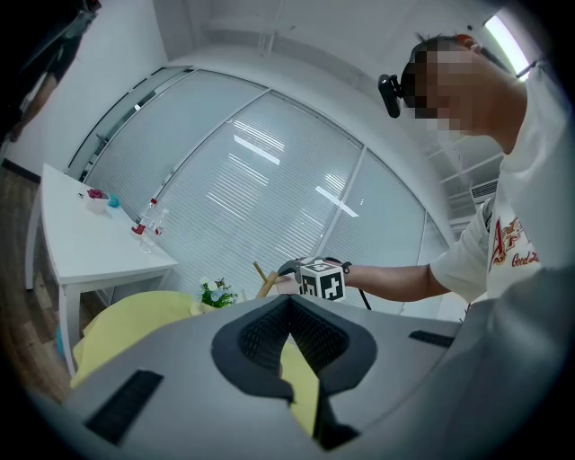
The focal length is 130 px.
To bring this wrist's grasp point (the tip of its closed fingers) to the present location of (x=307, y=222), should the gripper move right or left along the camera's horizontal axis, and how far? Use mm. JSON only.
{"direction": "right", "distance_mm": 126}

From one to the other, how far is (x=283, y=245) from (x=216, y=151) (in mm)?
798

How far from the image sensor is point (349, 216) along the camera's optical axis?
37.22 inches

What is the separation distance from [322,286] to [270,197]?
71.1 centimetres

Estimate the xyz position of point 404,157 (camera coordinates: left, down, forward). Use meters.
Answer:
(-1.456, -0.892, 1.251)

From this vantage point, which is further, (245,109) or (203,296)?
(245,109)

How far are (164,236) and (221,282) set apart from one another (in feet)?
1.729

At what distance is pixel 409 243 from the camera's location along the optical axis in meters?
1.053

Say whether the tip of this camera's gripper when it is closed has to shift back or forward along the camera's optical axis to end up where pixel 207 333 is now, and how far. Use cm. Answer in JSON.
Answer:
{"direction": "back", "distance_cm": 5.5}

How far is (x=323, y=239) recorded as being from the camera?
0.869 metres

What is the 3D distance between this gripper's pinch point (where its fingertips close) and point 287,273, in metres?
0.276

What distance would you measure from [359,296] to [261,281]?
719mm

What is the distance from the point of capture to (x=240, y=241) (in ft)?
2.540

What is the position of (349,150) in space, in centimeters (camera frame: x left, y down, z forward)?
(-55.8, -71.5, 106.3)

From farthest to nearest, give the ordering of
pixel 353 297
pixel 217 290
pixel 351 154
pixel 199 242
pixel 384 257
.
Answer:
pixel 351 154 → pixel 384 257 → pixel 353 297 → pixel 199 242 → pixel 217 290

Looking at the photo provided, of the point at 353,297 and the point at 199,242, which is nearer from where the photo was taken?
the point at 199,242

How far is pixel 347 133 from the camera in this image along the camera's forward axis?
1076mm

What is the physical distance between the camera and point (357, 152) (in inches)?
42.68

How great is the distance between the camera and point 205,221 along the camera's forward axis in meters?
0.742

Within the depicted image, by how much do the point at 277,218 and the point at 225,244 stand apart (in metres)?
0.347

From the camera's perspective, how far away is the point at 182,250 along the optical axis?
0.689 metres

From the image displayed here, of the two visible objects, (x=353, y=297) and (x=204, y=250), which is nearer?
(x=204, y=250)

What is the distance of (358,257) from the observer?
0.914m

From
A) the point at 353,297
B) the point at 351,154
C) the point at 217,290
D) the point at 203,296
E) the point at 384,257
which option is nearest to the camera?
the point at 203,296

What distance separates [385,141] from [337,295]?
1.838 meters

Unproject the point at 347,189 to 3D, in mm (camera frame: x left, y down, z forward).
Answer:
(-461, -311, 972)

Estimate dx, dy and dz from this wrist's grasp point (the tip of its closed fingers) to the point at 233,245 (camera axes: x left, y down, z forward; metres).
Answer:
(0.326, 0.043, 0.652)
